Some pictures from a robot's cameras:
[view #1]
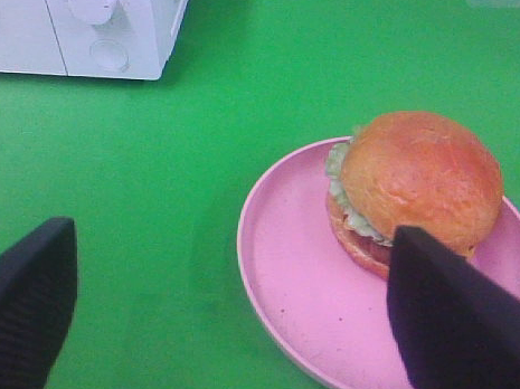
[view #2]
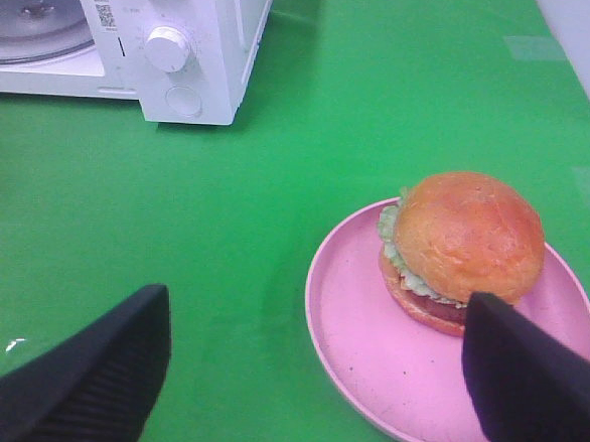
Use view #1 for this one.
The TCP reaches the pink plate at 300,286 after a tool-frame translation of 0.05 metres right, 0.18 metres down and 0.22 metres forward.
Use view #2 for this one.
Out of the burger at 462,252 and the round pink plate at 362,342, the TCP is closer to the burger.
